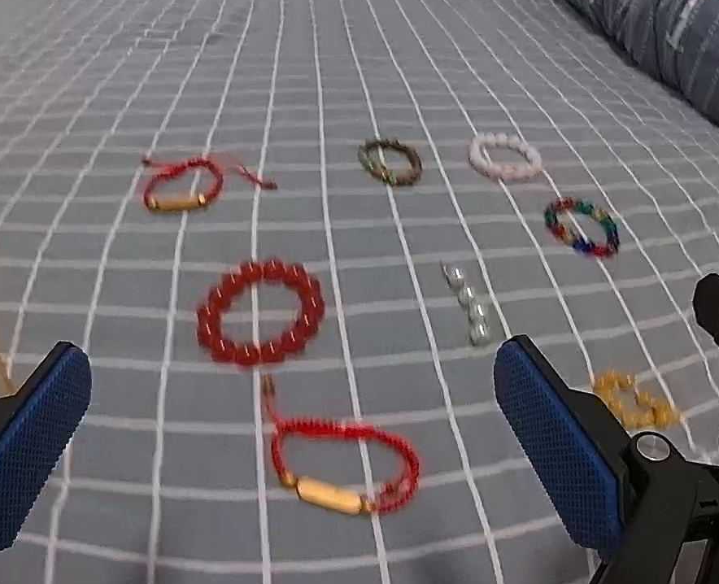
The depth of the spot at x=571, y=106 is 0.527 m.
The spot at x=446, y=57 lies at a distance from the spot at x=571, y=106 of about 0.181 m.
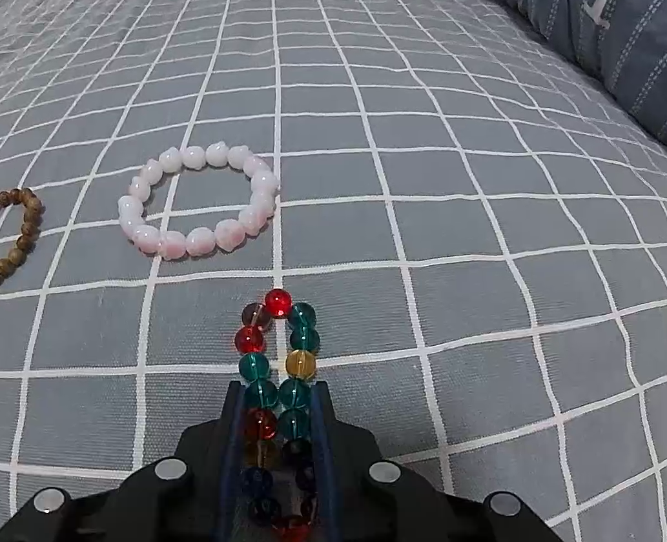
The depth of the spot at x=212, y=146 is 0.183 m.
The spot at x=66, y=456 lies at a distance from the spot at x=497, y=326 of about 0.164 m.
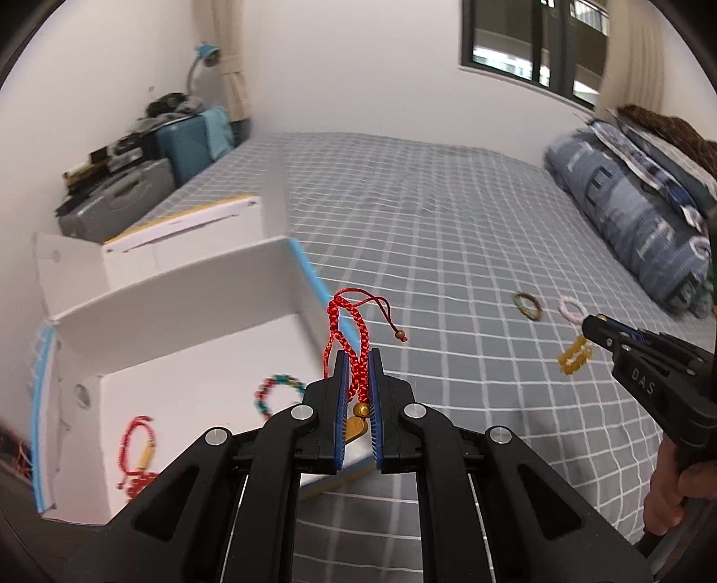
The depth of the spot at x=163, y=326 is 0.272 m.
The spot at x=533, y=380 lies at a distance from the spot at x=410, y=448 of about 0.321 m.
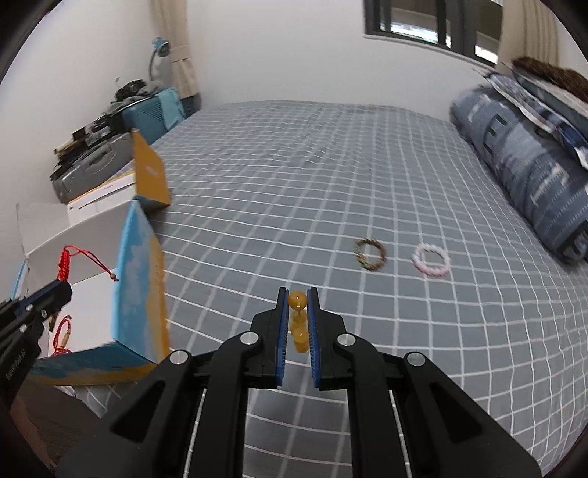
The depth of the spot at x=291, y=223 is 0.414 m.
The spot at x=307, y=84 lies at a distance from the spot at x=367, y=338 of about 1.147 m.
